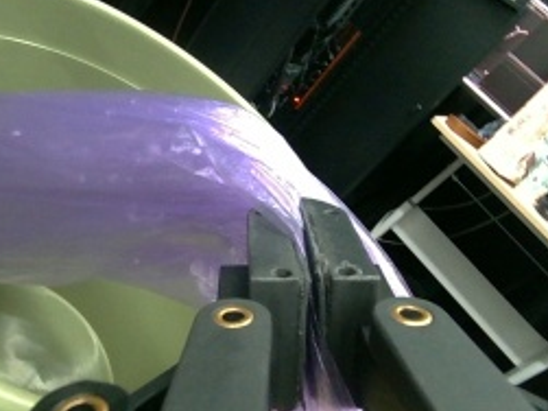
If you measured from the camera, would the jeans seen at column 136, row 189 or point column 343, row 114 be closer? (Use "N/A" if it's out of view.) N/A
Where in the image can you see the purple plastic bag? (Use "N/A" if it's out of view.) column 73, row 195
